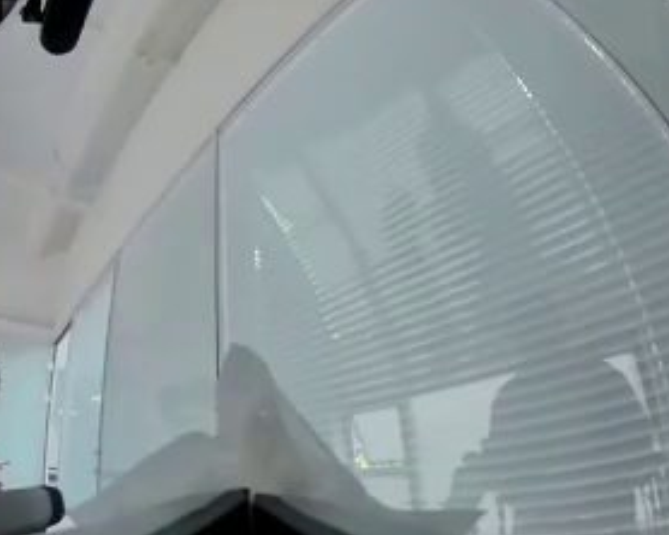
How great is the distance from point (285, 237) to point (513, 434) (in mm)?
690

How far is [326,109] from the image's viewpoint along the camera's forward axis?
99.6cm

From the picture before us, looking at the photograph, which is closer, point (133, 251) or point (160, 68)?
point (133, 251)

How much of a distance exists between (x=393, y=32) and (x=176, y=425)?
131.4 centimetres

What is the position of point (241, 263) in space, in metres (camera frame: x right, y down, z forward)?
(-0.272, -0.014, 1.050)

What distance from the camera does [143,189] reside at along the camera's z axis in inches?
73.51

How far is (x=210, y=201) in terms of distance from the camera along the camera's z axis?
1.28 metres

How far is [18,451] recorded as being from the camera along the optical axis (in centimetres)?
229.5

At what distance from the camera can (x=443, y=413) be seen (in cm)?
56.7

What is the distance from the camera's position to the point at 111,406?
1.46 m

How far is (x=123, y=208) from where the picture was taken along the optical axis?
6.708 ft

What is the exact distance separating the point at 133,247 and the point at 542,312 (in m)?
1.88

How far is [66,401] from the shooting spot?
7.083ft

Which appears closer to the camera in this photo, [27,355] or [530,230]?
[530,230]

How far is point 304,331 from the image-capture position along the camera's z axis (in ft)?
2.68

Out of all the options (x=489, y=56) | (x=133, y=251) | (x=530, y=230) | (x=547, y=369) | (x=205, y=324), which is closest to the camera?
(x=547, y=369)

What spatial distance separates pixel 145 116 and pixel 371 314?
95.12 inches

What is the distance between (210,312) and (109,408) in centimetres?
95.7

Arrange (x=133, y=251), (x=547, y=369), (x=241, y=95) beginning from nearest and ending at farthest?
1. (x=547, y=369)
2. (x=241, y=95)
3. (x=133, y=251)

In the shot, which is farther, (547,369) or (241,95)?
(241,95)

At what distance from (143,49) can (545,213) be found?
8.033 feet

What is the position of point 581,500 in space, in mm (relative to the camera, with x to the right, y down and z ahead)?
(347, 293, 400)

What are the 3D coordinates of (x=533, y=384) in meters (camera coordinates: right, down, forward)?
(0.295, 0.161, 0.498)
